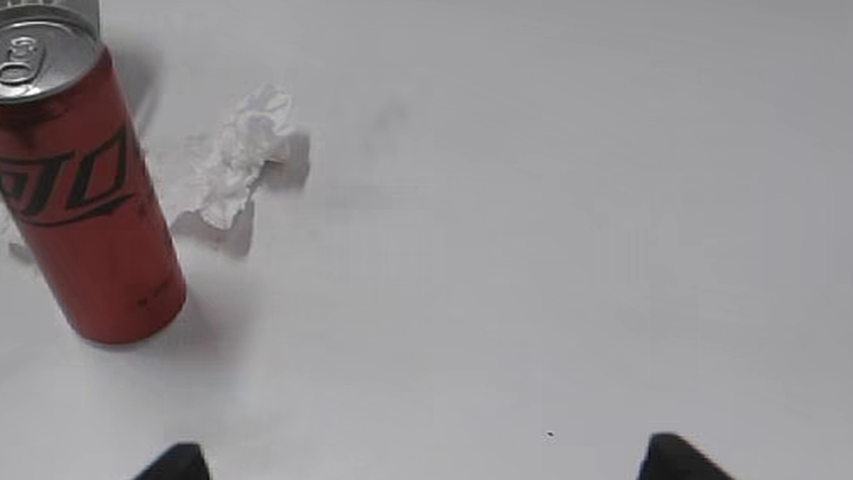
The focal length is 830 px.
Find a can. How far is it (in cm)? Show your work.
Location: (26, 70)
Edge pixels: (6, 205), (135, 141)
Size in the image = √((135 - 6)² + (205 - 141)²) = 144 px
Actual size ≈ 5.2 cm
Depth = focal length × actual size / size in the image = 830 × 5.2 / 144 = 30.0 cm
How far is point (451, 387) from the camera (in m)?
0.377
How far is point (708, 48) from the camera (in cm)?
53.9
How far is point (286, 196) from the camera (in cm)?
44.5
